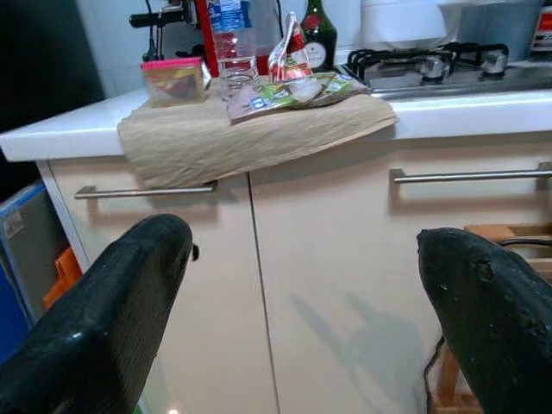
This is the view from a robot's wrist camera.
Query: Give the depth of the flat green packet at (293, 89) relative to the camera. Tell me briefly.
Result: Approximately 42.7 cm.
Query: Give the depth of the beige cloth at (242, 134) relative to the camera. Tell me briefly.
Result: Approximately 39.3 cm.
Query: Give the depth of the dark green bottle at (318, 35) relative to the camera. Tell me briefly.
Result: Approximately 72.7 cm.
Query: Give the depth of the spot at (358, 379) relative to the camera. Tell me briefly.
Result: Approximately 60.3 cm.
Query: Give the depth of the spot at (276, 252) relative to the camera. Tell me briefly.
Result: Approximately 49.2 cm.
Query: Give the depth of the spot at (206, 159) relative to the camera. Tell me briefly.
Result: Approximately 40.8 cm.
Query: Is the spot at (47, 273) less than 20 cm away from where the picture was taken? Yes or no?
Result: no
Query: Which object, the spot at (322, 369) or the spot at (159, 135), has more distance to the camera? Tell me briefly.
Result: The more distant is the spot at (322, 369).
